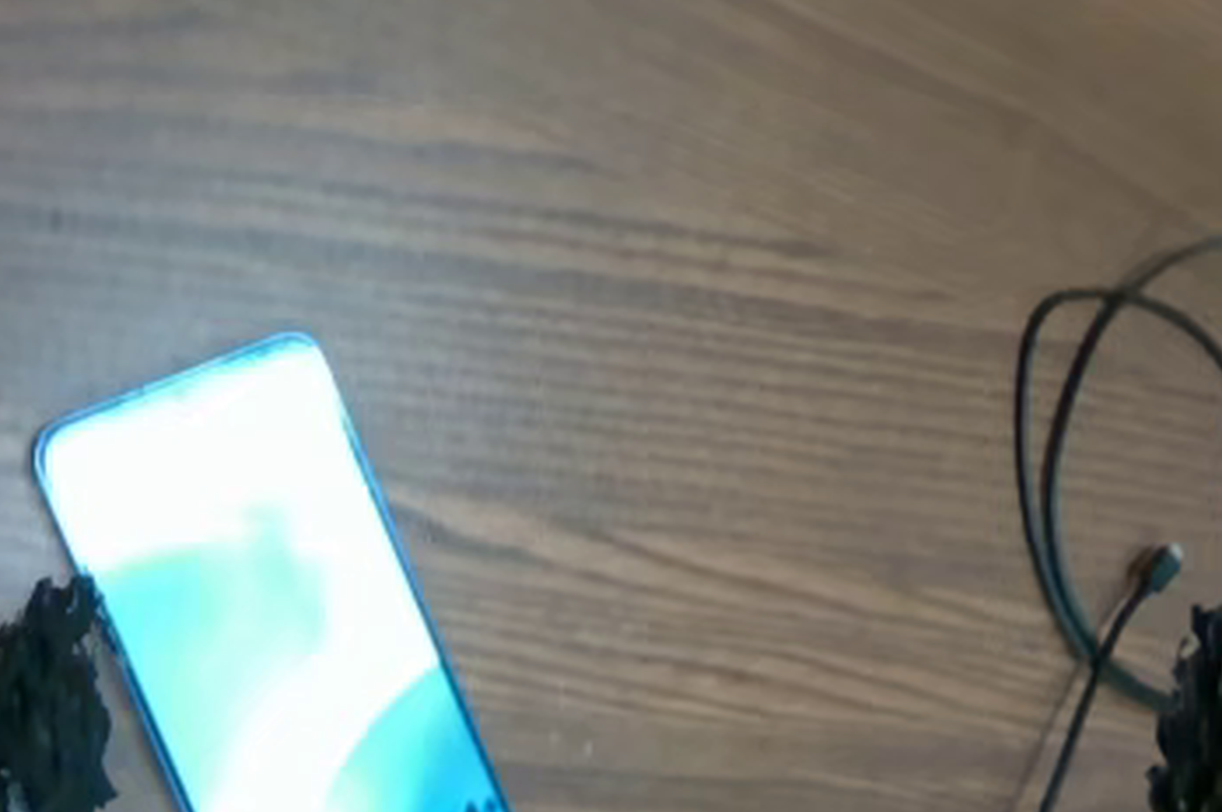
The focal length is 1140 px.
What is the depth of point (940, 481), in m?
0.451
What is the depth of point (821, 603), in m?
0.407
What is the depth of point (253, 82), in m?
0.330
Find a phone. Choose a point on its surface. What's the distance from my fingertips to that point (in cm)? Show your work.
Where the fingertips would meet: at (639, 681), depth ≈ 9.5 cm
Phone: at (208, 484), depth ≈ 29.5 cm
Ahead = object depth - fingertip depth = 29.5 - 9.5 = 20.0 cm
Right of the fingertips ≈ -11.4 cm
Down from the fingertips ≈ 2.0 cm
Total distance = √(ahead² + right² + down²) = √(20.0² + (-11.4)² + 2.0²) = 23.1 cm
